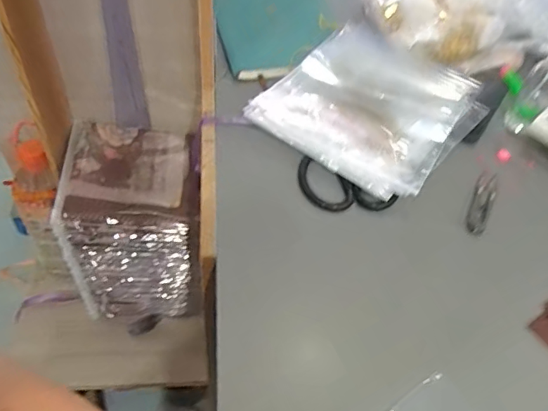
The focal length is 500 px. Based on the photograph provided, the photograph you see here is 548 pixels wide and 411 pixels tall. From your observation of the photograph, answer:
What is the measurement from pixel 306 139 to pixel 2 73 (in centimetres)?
48.9

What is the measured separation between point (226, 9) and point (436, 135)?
35.0 centimetres

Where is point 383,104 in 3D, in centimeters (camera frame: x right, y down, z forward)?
(14.4, -13.3, 66.1)

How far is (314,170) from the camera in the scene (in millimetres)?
595

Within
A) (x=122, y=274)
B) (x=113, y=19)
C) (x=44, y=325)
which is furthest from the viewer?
(x=44, y=325)

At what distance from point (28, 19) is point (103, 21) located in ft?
0.303

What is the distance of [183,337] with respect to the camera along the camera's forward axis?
881mm

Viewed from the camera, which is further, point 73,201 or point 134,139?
point 134,139

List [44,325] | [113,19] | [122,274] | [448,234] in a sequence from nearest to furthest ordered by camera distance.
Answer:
1. [448,234]
2. [113,19]
3. [122,274]
4. [44,325]

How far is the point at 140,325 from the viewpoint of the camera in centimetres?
88.5

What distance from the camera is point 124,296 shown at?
84.9cm

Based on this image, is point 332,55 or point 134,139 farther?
point 134,139

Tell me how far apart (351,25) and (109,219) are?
0.446 metres

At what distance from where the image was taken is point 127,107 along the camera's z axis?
75.3cm

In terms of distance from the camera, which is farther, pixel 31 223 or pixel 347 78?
pixel 31 223

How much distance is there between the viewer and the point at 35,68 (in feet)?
2.133

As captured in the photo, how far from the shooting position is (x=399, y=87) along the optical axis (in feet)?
2.268

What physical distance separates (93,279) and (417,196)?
0.518 metres

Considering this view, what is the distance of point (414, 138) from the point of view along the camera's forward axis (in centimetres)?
62.0

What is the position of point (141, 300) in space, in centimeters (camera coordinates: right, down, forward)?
(-22.8, 16.3, 86.5)

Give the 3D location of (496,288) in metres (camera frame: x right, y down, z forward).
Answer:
(0.230, 0.086, 0.520)

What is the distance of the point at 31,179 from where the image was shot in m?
0.778

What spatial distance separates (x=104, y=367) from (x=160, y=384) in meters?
0.106
